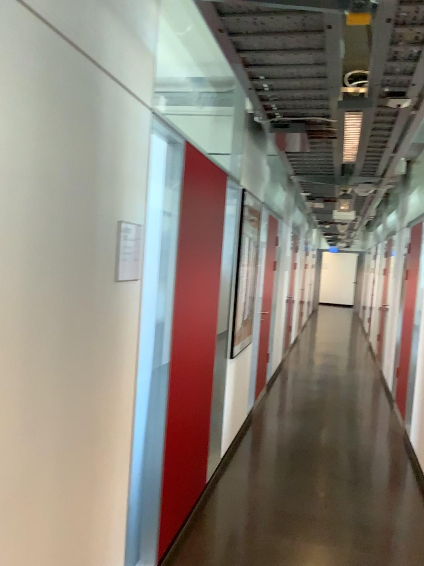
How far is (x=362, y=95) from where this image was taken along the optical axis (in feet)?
7.78

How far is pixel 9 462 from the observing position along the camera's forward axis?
137 centimetres

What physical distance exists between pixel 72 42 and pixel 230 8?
46cm

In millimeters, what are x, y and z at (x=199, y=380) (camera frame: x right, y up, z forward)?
(-75, -572, 3299)

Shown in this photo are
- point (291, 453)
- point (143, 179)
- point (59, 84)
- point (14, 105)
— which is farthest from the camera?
point (291, 453)

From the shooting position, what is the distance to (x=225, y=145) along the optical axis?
13.2 feet

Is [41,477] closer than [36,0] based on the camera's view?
No

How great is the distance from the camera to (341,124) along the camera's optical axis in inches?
115

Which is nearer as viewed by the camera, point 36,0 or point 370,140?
point 36,0

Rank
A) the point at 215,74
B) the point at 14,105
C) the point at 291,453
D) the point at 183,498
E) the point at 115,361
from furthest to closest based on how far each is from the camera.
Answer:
the point at 291,453, the point at 215,74, the point at 183,498, the point at 115,361, the point at 14,105

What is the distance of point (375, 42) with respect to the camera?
6.01 ft

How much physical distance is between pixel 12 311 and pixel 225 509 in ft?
8.67

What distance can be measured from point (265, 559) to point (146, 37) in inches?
102

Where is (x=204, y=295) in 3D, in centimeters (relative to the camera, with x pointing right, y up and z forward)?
(-4, -8, 332)

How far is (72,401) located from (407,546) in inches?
97.6

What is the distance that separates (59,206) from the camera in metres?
1.52

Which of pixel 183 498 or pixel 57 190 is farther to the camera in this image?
pixel 183 498

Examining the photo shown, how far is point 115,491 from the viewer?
2061 mm

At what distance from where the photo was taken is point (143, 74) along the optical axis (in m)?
2.05

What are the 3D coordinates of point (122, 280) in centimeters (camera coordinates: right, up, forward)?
(-32, 1, 200)

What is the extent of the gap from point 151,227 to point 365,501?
2.53 m

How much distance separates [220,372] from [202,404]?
46 centimetres

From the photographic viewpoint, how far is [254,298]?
4856 millimetres
